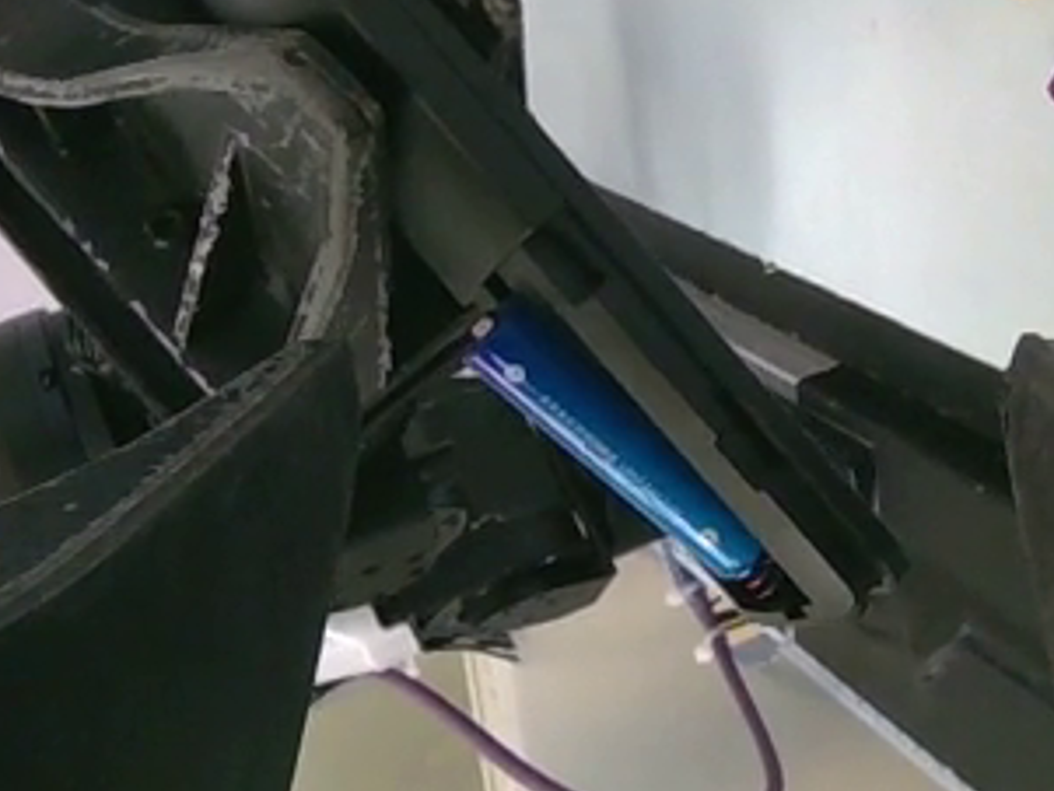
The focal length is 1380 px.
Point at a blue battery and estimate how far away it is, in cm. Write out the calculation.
Location: (523, 351)
Opposite edges: (486, 323), (760, 567)
Size in the image = sqrt((760 - 486)^2 + (567 - 323)^2) = 367 px
Physical size: about 4.3 cm
Distance from the camera = focal length * physical size / size in the image = 1380 * 4.3 / 367 = 16.2 cm
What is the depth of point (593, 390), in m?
0.159
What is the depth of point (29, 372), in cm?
27.2
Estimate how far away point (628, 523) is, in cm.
49.0
